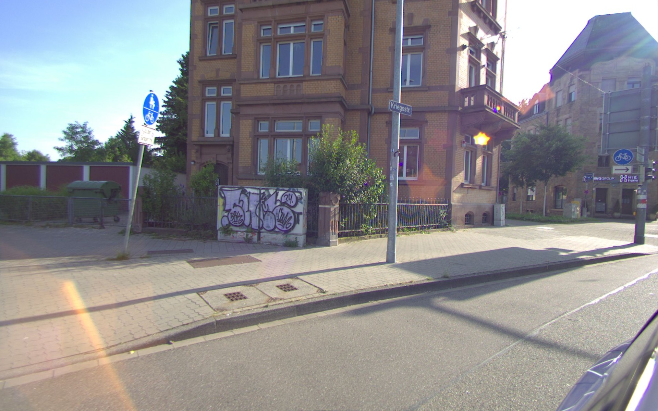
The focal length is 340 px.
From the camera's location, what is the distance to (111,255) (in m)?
6.32

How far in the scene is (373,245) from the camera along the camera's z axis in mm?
8643

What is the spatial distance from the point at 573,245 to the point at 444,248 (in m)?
4.79

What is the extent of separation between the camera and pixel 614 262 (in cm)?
844

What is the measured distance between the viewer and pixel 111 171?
17.3 m

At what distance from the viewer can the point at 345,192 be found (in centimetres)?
884

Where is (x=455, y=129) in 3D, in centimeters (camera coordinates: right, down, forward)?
(521, -278, 1359)

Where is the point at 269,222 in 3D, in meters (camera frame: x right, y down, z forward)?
(-1.39, 0.51, 8.50)

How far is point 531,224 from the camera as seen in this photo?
1723 centimetres

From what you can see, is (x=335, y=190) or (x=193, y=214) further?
(x=193, y=214)

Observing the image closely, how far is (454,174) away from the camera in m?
13.7

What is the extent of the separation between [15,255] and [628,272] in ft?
40.1

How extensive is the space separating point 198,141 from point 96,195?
5.42m

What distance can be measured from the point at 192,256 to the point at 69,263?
1.94 metres

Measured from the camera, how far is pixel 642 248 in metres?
10.8

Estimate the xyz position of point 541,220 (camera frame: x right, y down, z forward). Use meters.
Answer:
(13.01, 1.07, 20.38)

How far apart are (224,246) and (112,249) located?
2305 mm

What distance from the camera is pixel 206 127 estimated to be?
57.1 feet

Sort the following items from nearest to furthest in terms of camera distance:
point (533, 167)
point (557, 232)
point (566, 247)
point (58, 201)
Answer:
1. point (566, 247)
2. point (58, 201)
3. point (557, 232)
4. point (533, 167)

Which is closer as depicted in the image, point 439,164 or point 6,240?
point 6,240

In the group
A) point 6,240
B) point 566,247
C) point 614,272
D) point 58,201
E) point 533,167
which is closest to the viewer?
point 614,272

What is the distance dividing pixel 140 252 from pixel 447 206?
427 inches

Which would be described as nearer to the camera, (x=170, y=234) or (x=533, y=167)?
(x=170, y=234)
